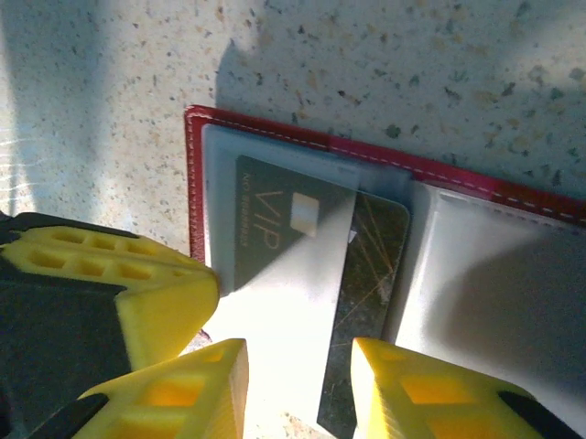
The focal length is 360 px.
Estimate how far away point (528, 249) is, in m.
0.071
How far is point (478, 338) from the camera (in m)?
0.081
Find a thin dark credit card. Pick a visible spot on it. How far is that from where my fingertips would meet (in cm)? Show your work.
Where the fingertips would meet: at (299, 356), depth ~ 9.3 cm
Thin dark credit card: at (379, 219), depth ~ 8.5 cm
Ahead = object depth - fingertip depth = 8.5 - 9.3 = -0.8 cm
Right of the fingertips ~ 1.9 cm
Down from the fingertips ~ -3.5 cm
Total distance = sqrt(ahead**2 + right**2 + down**2) = sqrt((-0.8)**2 + 1.9**2 + (-3.5)**2) = 4.1 cm
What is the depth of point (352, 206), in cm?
8.8
